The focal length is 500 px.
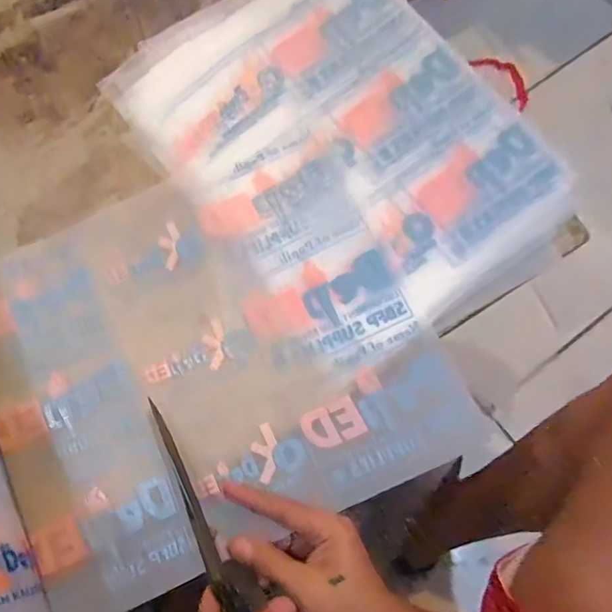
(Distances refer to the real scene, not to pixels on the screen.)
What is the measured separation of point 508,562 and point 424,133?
1.318 ft

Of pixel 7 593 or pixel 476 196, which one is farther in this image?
pixel 476 196

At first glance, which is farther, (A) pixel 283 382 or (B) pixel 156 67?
(B) pixel 156 67

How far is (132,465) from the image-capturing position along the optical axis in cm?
36.3

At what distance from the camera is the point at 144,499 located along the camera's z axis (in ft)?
1.154

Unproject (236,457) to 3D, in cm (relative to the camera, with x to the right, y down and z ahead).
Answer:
(-5.5, 11.9, 37.9)

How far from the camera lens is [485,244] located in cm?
46.6

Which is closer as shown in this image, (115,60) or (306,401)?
(306,401)

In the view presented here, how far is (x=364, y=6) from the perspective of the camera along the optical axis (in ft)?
1.774

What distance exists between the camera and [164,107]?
51.1cm

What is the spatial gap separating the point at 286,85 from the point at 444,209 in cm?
19.2

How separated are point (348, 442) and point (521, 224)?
0.810 ft

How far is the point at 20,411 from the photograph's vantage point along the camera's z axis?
0.375m

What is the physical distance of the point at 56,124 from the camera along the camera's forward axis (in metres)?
0.505

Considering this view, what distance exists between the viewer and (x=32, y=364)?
39.3cm

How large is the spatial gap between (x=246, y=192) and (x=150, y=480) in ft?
0.869

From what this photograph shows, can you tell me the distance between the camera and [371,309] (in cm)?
43.8

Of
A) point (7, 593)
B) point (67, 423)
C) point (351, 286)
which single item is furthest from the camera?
point (351, 286)

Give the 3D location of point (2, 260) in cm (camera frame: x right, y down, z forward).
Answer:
(-27.6, -4.1, 43.2)

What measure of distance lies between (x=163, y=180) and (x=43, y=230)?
0.122 meters

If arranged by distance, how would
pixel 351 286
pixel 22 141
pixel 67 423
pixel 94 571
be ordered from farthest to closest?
pixel 22 141, pixel 351 286, pixel 67 423, pixel 94 571

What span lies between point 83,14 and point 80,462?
46.9 cm

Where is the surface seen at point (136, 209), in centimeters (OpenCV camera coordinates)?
(-16.0, -8.9, 46.8)
